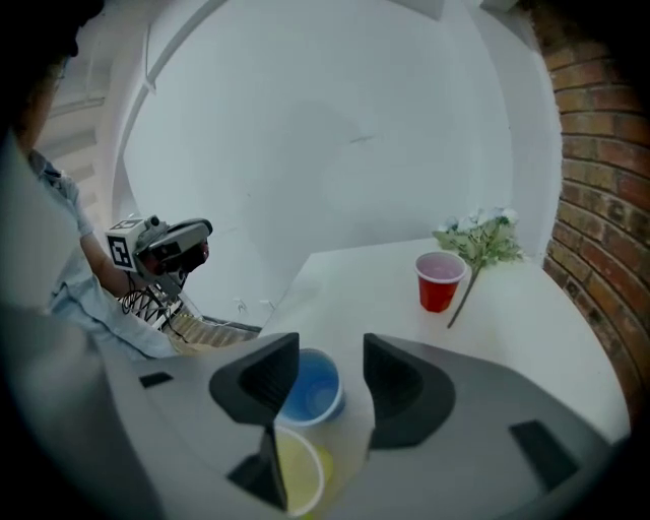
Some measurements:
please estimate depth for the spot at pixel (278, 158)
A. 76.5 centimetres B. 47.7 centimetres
B.
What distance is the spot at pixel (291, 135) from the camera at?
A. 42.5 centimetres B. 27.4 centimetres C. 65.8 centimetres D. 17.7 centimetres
A.
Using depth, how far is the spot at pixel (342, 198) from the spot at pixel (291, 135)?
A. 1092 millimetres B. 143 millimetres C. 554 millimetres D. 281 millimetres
D.
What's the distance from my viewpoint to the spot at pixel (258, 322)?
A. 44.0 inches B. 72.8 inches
A.
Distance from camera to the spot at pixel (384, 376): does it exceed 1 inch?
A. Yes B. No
A.
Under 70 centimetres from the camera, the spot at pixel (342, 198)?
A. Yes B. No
A.
